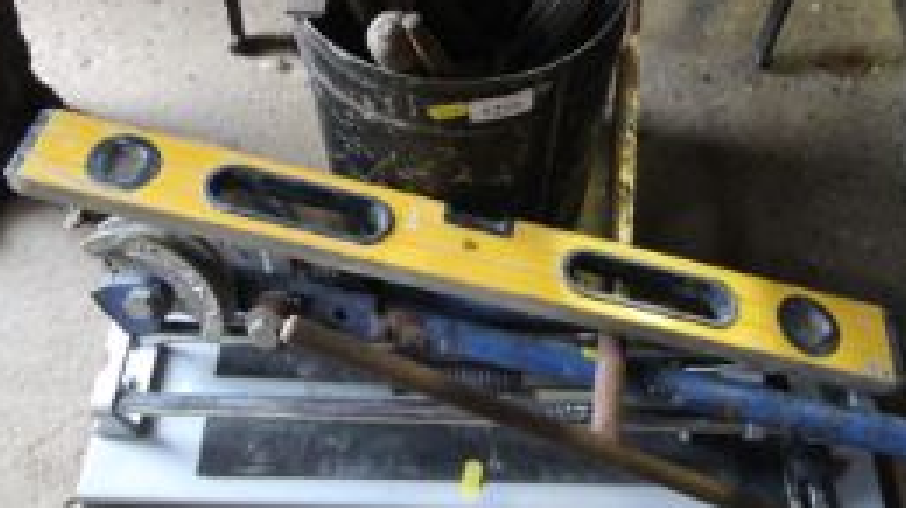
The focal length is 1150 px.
Q: Work out how long the yellow spirit level seen at (456, 254) is.
A: 0.615 metres.
Q: If I'm looking through this camera, how far away is the yellow spirit level seen at (456, 254)?
A: 0.776 metres.
